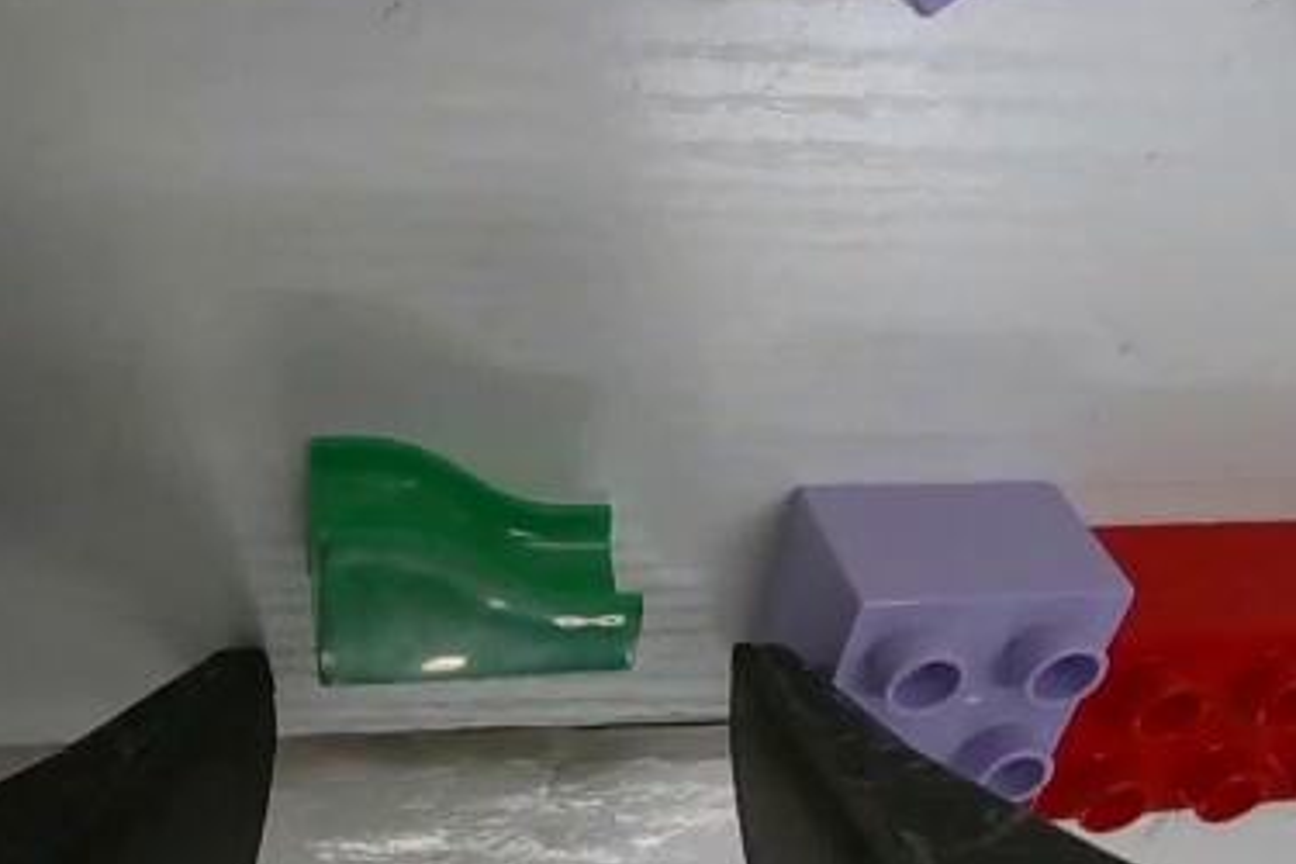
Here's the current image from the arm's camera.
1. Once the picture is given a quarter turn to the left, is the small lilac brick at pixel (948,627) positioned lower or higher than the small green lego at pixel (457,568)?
Higher.
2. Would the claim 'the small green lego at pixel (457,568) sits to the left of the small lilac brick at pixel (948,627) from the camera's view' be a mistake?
No.
